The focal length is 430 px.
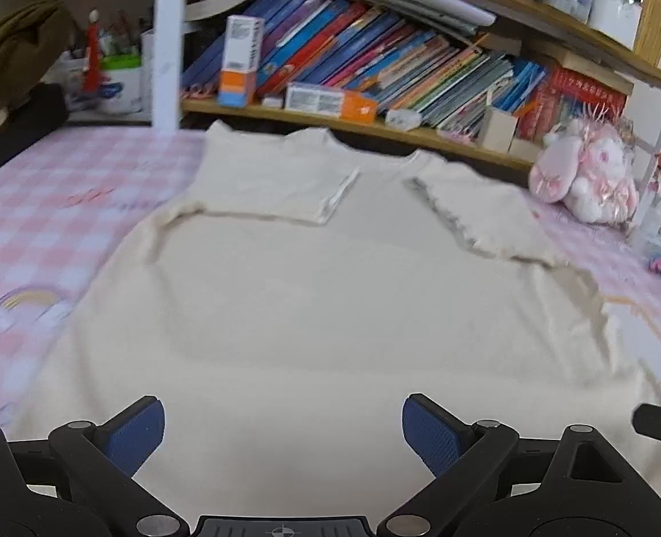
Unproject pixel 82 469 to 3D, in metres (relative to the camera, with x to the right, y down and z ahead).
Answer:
(-0.048, 0.039, 0.066)

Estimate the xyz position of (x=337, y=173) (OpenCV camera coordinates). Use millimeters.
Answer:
(10, -123, 541)

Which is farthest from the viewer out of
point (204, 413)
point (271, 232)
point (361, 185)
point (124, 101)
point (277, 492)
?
point (124, 101)

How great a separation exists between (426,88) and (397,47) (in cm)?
9.3

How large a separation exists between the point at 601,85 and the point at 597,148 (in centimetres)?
21.6

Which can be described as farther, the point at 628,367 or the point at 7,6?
the point at 7,6

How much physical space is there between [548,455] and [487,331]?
0.259 metres

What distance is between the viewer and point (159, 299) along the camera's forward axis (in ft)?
0.939

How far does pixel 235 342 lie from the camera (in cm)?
26.9

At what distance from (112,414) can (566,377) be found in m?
0.330

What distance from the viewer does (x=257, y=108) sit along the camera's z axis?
2.081 ft

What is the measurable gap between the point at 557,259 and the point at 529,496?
455 mm

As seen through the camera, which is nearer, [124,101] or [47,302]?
[47,302]

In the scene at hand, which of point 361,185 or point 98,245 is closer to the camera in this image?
point 98,245

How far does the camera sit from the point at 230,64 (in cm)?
58.3

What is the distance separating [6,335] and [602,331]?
20.32 inches

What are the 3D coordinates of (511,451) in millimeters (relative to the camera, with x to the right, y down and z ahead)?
(42, 40, 84)

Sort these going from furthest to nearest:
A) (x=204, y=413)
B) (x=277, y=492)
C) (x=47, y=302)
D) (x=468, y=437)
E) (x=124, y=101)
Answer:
(x=124, y=101)
(x=47, y=302)
(x=204, y=413)
(x=277, y=492)
(x=468, y=437)

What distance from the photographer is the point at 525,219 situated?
0.553 metres

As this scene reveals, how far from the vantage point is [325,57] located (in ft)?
2.155

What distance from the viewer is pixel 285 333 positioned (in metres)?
0.286

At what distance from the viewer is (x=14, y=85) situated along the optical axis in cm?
42.0

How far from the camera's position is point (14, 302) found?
25.6 cm
